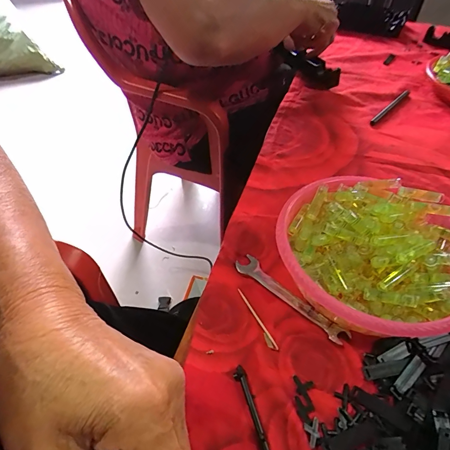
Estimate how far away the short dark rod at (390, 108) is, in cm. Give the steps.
Edge pixels: (370, 125), (409, 90)
Physical size across the view ≈ 8.7 cm
Size in pixels = √((409 - 370)² + (125 - 90)²) = 52 px
Focal length ≈ 340 px
Distance from the camera = focal length × physical size / size in pixels = 340 × 8.7 / 52 = 56.9 cm
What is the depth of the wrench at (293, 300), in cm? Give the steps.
Edge pixels: (234, 262), (343, 343)
Physical size across the view ≈ 12.3 cm
Size in pixels = √((343 - 234)² + (343 - 262)²) = 136 px
Distance from the camera = focal length × physical size / size in pixels = 340 × 12.3 / 136 = 30.8 cm
